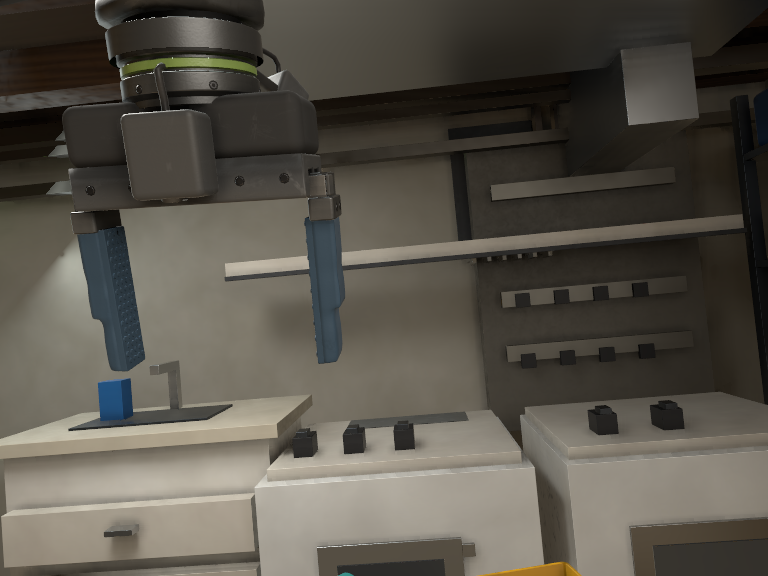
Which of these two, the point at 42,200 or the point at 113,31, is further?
the point at 42,200

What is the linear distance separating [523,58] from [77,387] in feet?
9.245

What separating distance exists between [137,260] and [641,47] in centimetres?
264.2

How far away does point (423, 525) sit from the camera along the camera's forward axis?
1.753 metres

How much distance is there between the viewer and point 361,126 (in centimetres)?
302.6

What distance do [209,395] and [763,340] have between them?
8.728 feet

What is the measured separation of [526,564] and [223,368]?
1902 millimetres

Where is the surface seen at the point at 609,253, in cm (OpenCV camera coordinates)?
(113.2, -17.3, 277.6)

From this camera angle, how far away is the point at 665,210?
108.93 inches

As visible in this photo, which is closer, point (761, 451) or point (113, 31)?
point (113, 31)

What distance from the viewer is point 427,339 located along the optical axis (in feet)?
9.729

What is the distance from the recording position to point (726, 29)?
1.926m

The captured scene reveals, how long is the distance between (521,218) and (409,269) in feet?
2.099

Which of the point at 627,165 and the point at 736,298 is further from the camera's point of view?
the point at 736,298

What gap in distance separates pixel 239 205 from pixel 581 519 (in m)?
2.269

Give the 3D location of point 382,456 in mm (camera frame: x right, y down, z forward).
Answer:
(-5, 571, 1875)

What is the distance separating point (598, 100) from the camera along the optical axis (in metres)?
2.283

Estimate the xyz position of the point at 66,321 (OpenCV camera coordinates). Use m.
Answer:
(-1.774, 0.187, 3.089)

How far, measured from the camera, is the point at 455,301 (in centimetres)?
296.3

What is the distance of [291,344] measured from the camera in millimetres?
3009

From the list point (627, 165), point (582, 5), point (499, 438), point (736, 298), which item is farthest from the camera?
point (736, 298)

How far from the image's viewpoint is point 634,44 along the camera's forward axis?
1.979m

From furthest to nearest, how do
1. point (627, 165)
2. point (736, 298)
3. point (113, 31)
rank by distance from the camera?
point (736, 298), point (627, 165), point (113, 31)
